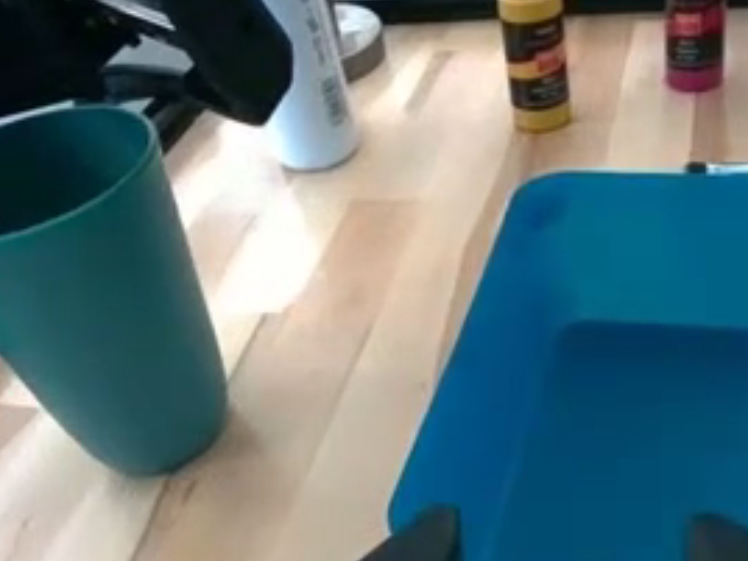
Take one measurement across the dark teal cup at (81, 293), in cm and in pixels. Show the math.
Real span: about 7.6 cm
Opposite edges: (5, 358), (176, 214)
Span in pixels = sqrt((176 - 5)^2 + (358 - 214)^2) = 224 px
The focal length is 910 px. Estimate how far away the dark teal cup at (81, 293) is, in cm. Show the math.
Depth = focal length * real span / span in pixels = 910 * 7.6 / 224 = 30.9 cm
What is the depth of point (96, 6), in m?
0.268
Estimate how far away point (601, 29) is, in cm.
60.1
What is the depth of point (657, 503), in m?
0.315
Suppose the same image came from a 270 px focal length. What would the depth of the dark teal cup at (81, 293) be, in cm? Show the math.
Depth = focal length * real span / span in pixels = 270 * 7.6 / 224 = 9.2 cm
